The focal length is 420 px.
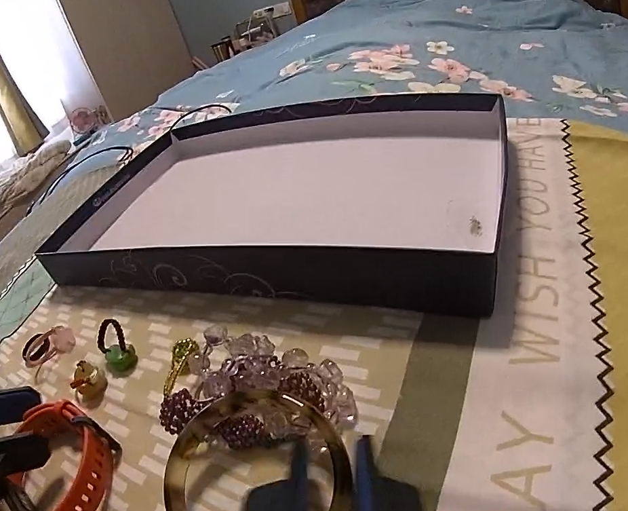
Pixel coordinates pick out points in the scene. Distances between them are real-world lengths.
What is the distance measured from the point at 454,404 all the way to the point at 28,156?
2.620 m

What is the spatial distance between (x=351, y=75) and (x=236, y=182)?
416 millimetres

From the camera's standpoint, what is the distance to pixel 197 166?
14.18 inches

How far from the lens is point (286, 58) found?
3.404ft

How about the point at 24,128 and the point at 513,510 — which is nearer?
the point at 513,510

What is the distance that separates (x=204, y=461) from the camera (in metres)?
0.131

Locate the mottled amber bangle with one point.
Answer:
(184,458)

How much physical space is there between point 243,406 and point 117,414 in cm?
7.6

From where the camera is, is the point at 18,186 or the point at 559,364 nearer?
the point at 559,364

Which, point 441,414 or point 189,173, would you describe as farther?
point 189,173

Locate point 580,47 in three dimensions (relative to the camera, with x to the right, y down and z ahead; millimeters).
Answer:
(681, -607, 848)

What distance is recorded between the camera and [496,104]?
0.262 m

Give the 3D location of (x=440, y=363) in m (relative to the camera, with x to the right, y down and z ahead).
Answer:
(0.045, 0.037, 0.140)

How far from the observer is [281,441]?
0.424 feet

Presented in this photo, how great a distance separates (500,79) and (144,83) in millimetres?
2443

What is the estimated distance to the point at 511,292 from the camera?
0.520ft

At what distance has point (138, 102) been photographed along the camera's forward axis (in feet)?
7.989

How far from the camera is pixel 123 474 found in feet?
0.445
